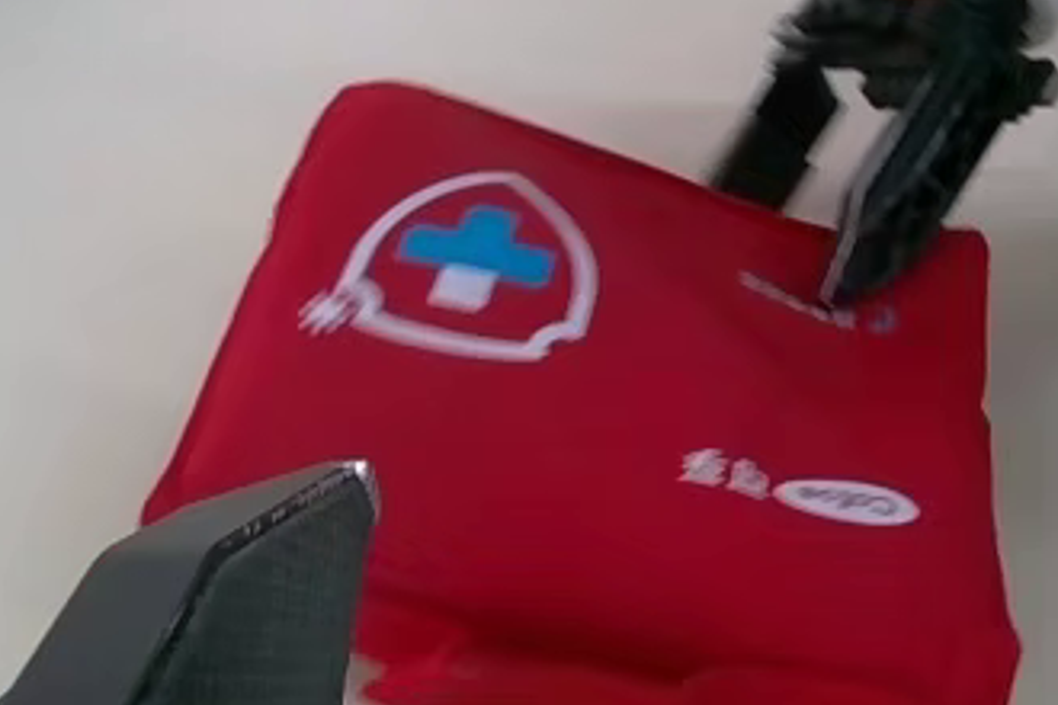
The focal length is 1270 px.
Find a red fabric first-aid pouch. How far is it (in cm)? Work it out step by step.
Position in the image: (687, 498)
Edges: (218, 349), (994, 552)
Span in the image = sqrt((994 - 218)**2 + (552 - 349)**2) = 802 px
Physical span ~ 16.3 cm
Distance = focal length * physical span / span in the image = 1270 * 16.3 / 802 = 25.8 cm
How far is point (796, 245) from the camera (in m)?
0.322
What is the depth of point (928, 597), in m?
0.245
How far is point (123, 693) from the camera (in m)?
0.064
